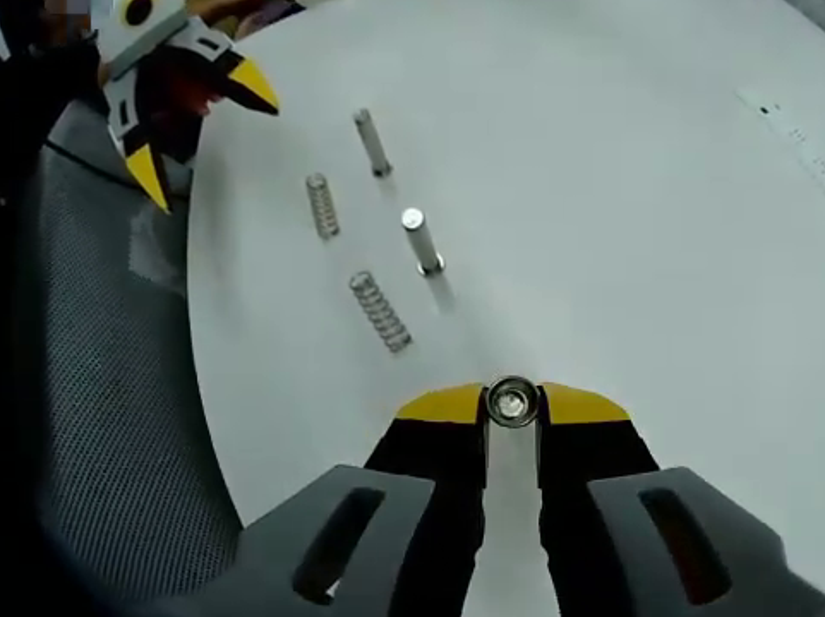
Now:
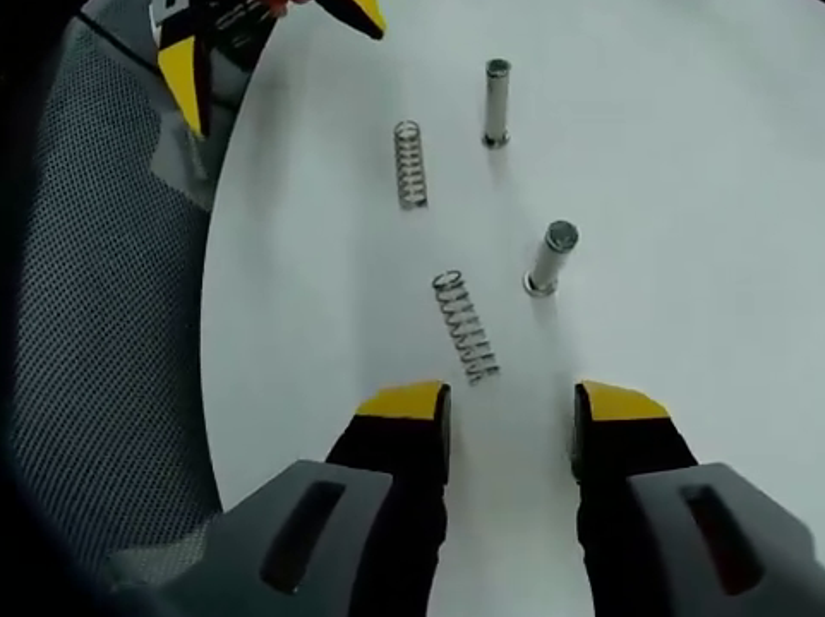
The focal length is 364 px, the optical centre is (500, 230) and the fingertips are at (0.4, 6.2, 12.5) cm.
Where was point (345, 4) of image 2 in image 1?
[248, 95]
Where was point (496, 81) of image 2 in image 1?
[363, 126]
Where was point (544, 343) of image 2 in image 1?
[446, 314]
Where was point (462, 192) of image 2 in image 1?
[364, 216]
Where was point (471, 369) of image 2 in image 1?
[392, 343]
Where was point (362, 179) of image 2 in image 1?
[291, 225]
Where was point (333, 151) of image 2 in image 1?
[267, 210]
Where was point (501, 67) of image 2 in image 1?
[365, 115]
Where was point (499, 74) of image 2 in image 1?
[364, 121]
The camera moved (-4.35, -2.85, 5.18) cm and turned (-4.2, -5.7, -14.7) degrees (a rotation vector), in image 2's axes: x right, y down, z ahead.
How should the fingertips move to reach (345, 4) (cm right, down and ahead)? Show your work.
In image 1: (248, 95)
Lens distortion: too large to triangulate
Depth by eye: about 13.2 cm
Right of the camera: about -7.1 cm
Down from the camera: about -10.3 cm
From the fingertips = (right, down, depth) - fingertips = (-7.1, -10.3, 13.2) - (0.4, 6.2, 12.5) = (-7.5, -16.5, 0.7) cm
Would the fingertips close on that exact spot? no
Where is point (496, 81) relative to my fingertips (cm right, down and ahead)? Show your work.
In image 1: (363, 126)
Lens distortion: too large to triangulate
Depth by eye: about 16.6 cm
Right of the camera: about -0.2 cm
Down from the camera: about -7.2 cm
From the fingertips = (right, down, depth) - fingertips = (-0.2, -7.2, 16.6) - (0.4, 6.2, 12.5) = (-0.6, -13.4, 4.1) cm
Would the fingertips close on that exact spot? no
